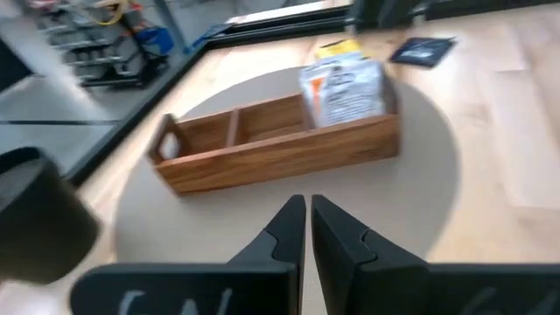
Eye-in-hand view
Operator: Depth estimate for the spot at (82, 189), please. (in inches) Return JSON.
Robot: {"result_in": 14.7}
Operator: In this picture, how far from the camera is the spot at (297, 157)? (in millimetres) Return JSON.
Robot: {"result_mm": 272}
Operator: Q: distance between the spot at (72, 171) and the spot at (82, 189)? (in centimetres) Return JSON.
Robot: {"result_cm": 3.6}
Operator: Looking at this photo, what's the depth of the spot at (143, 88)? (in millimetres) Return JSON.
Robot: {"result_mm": 2735}
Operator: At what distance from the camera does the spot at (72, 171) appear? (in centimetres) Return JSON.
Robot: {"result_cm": 38.5}
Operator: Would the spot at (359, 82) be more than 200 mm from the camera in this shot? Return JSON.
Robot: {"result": true}
